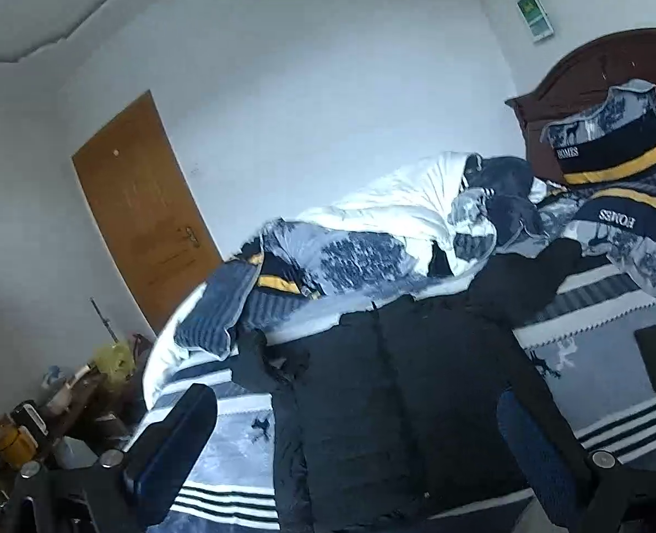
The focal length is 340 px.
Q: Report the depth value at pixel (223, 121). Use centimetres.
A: approximately 189.9cm
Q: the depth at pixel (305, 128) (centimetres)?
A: approximately 187.0cm
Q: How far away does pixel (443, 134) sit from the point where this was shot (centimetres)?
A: approximately 176.2cm
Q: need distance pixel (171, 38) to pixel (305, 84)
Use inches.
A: approximately 38.8in
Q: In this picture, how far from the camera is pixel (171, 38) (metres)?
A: approximately 1.632m
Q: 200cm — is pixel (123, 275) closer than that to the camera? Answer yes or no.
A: no
